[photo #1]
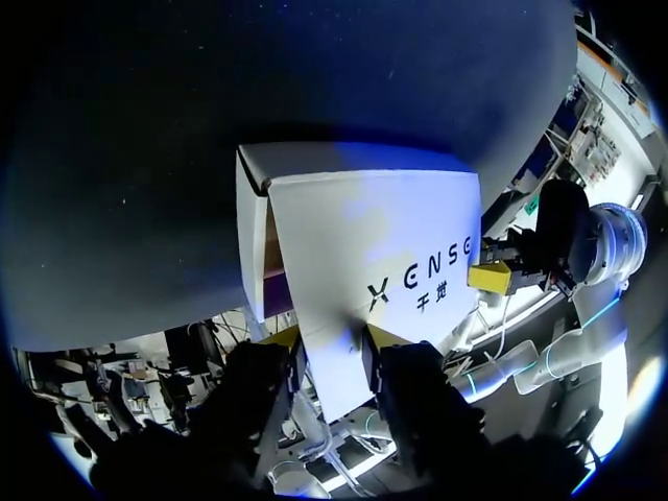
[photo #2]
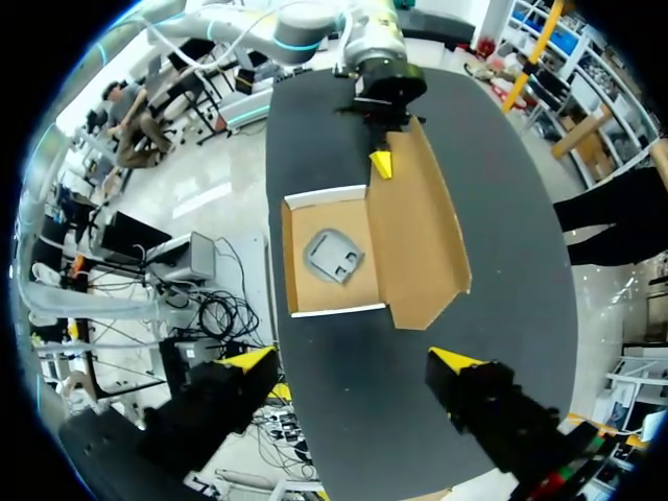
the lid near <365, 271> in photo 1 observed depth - 0.12 metres.
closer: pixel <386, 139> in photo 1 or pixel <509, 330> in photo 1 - Pixel <386, 139> in photo 1.
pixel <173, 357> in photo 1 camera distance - 0.97 metres.
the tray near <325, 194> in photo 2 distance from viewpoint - 0.35 metres.
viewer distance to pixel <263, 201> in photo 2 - 1.26 metres.
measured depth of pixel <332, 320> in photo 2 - 0.35 metres.
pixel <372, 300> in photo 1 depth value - 0.13 metres.
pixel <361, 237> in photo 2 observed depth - 0.37 metres.
